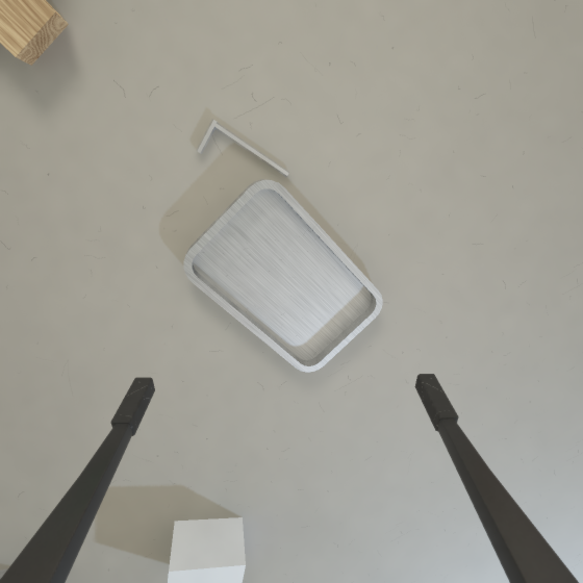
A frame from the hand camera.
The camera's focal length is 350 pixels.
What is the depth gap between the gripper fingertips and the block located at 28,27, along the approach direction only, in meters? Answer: The forward distance from the fingertips along the gripper's pointing direction to the block located at 28,27 is 0.088m.
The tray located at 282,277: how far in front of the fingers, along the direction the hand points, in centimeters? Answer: The remaining forward travel before the fingers are even with the tray located at 282,277 is 10.4cm.
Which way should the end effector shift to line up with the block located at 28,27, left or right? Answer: With the gripper as reference, the block located at 28,27 sits to the left.
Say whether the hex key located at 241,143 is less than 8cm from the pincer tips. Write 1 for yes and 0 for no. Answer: 0
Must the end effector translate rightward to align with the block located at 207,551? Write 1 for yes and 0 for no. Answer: 0
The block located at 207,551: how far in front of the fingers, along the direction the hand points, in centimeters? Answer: In the pointing direction, the distance still to close between the jaws and the block located at 207,551 is 4.1cm.
